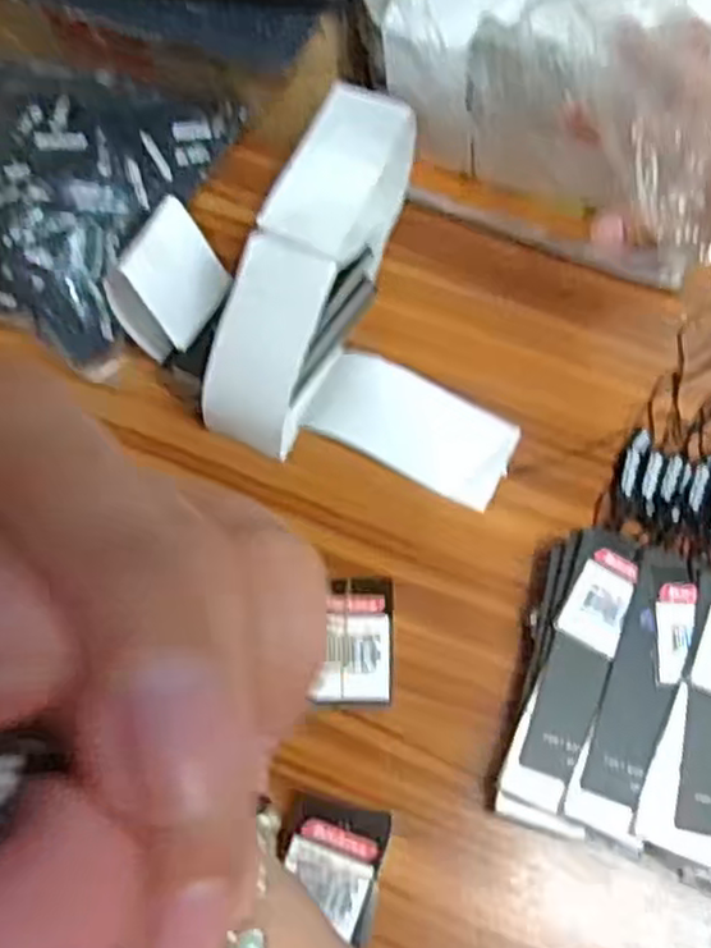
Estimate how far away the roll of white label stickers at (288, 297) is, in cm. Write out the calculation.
Edge pixels: (338, 84), (481, 512)
Physical span ≈ 21.9 cm
Span in pixels = √((481 - 338)² + (512 - 84)²) = 451 px
Focal length ≈ 890 px
Distance from the camera = focal length · physical span / span in pixels = 890 · 21.9 / 451 = 43.2 cm
